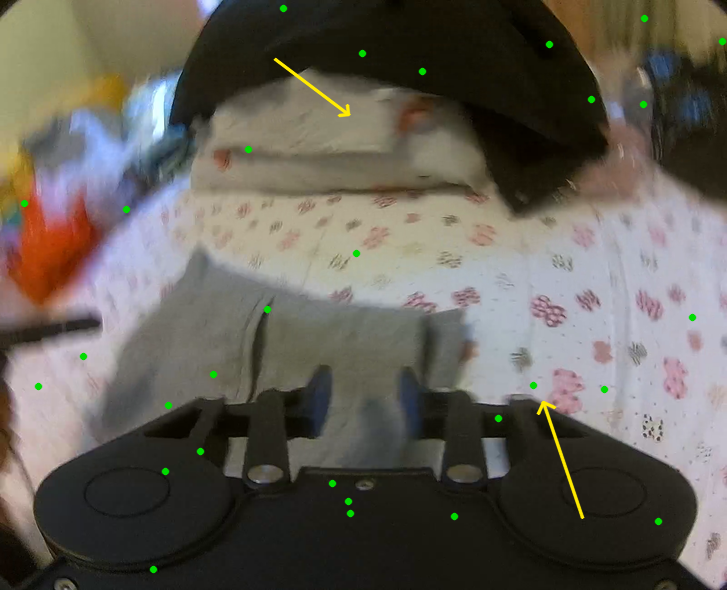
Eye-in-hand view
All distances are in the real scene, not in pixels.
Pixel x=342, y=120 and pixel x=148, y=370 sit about 321 millimetres from each other.
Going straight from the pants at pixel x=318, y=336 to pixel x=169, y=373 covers 155 millimetres.
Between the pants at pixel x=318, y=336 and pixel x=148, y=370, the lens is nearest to the pants at pixel x=318, y=336.
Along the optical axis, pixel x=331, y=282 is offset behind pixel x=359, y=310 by 108 millimetres.
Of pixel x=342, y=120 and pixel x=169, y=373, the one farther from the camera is pixel x=342, y=120.
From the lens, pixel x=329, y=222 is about 396 millimetres away.
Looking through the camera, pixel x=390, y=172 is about 367 millimetres away.
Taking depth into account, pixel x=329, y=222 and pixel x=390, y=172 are 94 millimetres apart.
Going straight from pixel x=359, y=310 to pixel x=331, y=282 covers 114 millimetres.
